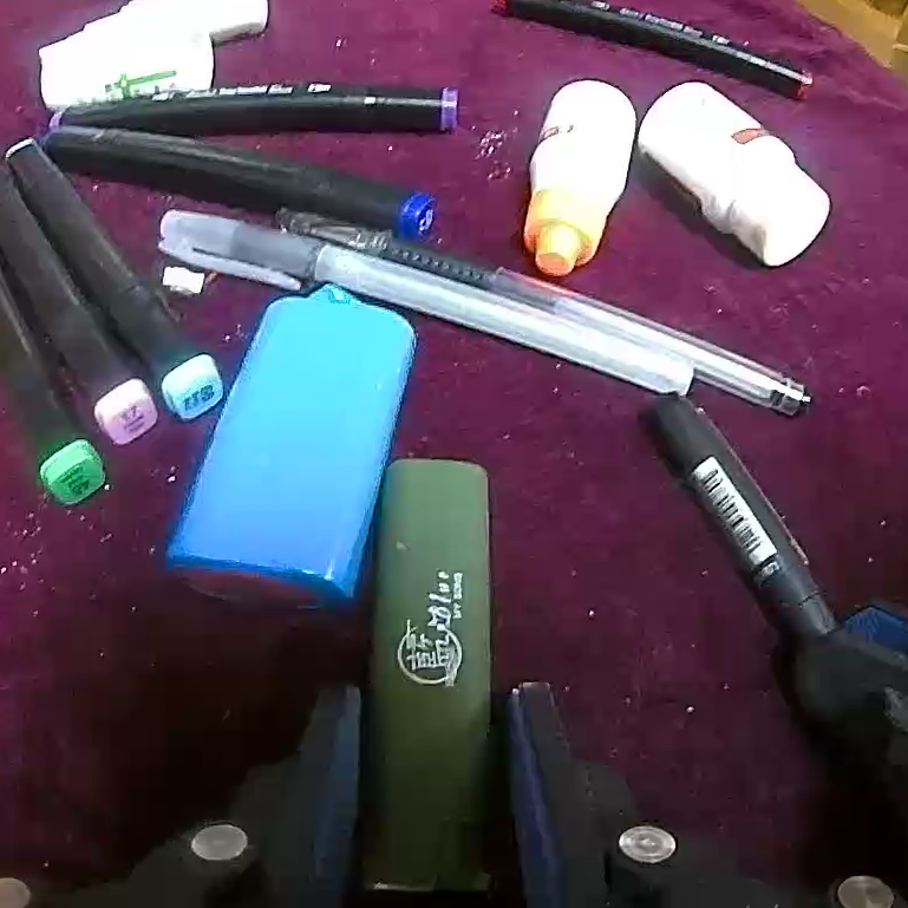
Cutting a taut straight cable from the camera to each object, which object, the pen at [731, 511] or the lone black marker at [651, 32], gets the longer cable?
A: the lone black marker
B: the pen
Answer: A: the lone black marker
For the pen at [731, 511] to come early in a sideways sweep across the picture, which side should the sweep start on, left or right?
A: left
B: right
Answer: B: right
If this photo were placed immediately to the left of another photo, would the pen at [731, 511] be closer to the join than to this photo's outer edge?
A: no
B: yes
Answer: B: yes
